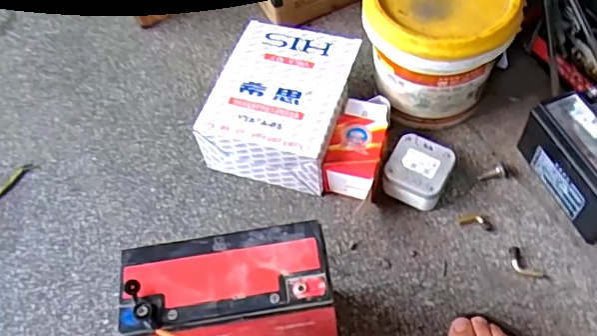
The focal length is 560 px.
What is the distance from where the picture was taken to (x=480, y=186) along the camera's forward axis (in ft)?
2.232

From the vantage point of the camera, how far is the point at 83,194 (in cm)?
72.5

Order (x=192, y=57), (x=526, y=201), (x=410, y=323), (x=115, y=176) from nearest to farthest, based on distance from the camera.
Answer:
1. (x=410, y=323)
2. (x=526, y=201)
3. (x=115, y=176)
4. (x=192, y=57)

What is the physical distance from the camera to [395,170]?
0.652 meters

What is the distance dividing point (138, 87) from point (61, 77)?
12.4 cm

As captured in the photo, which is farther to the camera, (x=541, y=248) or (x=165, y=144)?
(x=165, y=144)

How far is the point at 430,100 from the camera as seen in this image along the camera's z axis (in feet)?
2.230

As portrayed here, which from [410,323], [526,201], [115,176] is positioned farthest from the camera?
[115,176]

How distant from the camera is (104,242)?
0.686 meters

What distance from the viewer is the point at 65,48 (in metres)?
0.866

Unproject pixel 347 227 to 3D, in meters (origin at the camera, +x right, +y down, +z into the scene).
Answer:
(0.059, 0.071, 0.669)

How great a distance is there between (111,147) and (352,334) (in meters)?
0.406

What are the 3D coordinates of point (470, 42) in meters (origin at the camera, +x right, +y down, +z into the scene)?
(0.179, -0.130, 0.581)

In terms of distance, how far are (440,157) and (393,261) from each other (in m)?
0.134

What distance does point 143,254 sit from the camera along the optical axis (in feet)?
1.596

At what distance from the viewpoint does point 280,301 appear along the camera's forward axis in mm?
456

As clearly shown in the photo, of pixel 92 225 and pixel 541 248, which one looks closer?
pixel 541 248

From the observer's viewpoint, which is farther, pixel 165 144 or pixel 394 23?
pixel 165 144

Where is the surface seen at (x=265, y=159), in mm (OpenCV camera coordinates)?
(-40, -10, 662)

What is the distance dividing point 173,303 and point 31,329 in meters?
0.275

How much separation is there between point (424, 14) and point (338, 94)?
0.430ft

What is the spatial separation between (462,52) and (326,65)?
0.554 ft

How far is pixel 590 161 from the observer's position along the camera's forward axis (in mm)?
584
